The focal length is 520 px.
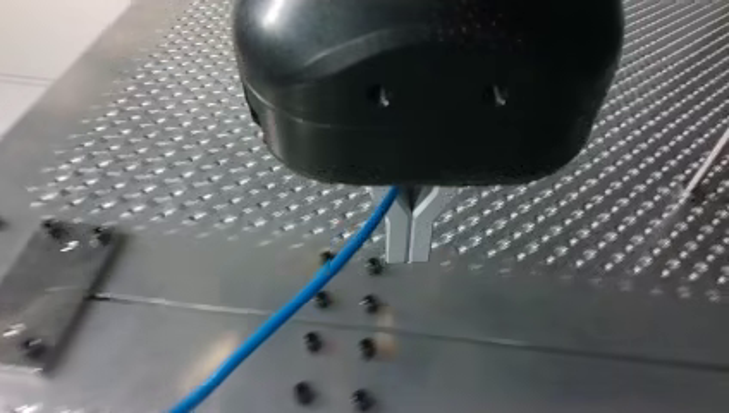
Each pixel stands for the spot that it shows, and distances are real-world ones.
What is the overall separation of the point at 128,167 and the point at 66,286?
0.371 feet

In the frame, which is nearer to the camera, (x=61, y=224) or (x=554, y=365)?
(x=554, y=365)

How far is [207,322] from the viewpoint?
0.964 feet

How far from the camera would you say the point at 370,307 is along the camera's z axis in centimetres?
31.2

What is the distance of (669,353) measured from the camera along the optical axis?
312 mm

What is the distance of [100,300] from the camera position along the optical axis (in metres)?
0.297

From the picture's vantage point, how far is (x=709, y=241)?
0.385m

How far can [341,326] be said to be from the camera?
30.1 centimetres

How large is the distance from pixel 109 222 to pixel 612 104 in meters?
0.457

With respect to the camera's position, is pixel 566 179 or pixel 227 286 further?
pixel 566 179

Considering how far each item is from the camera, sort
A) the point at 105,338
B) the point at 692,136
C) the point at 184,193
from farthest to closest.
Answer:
1. the point at 692,136
2. the point at 184,193
3. the point at 105,338

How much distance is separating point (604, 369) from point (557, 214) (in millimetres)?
128

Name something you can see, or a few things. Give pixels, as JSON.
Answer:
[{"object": "blue cable", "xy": [284, 310]}]

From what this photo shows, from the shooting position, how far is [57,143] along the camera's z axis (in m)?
0.389

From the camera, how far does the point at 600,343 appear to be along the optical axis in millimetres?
311

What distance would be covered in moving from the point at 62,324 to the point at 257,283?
10.4cm

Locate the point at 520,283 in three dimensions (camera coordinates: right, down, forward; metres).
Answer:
(0.097, 0.039, 0.339)

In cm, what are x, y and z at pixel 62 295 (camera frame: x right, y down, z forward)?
(-17.1, 4.0, 29.2)
